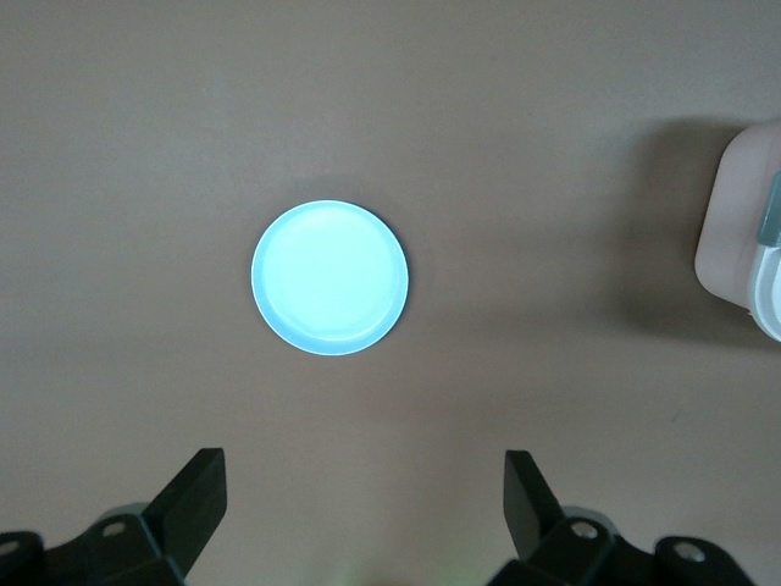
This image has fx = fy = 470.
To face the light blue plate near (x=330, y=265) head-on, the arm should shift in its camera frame up.
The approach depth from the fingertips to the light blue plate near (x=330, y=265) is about 41.2 cm.
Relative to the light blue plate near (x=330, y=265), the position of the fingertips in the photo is lower.
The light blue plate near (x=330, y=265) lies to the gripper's left.
